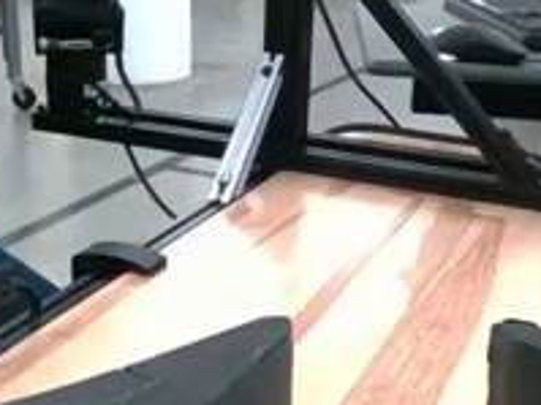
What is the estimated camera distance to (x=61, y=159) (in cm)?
320.9

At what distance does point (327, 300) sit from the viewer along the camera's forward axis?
570 mm

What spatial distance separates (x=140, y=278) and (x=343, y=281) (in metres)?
0.136

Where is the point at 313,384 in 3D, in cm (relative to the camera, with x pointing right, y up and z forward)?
(2.4, -9.7, 47.0)

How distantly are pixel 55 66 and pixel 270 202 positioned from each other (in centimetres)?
31.3

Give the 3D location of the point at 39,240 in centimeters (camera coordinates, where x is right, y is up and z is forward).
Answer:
(-65.0, -10.8, 254.1)

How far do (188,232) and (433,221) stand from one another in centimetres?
19.7

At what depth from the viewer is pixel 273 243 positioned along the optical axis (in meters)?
0.659

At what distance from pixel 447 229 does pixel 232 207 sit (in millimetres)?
174

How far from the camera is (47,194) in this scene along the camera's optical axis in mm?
2873

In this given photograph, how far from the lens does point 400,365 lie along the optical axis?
0.492 m

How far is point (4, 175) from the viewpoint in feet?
9.929

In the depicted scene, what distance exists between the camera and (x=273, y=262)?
625 millimetres

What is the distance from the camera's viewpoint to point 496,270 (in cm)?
62.1

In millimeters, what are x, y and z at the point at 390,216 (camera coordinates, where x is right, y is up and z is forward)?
(98, -11, 717)

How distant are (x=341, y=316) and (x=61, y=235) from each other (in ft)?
6.964

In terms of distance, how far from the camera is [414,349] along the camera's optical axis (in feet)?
1.671

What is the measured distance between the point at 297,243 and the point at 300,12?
0.796 feet
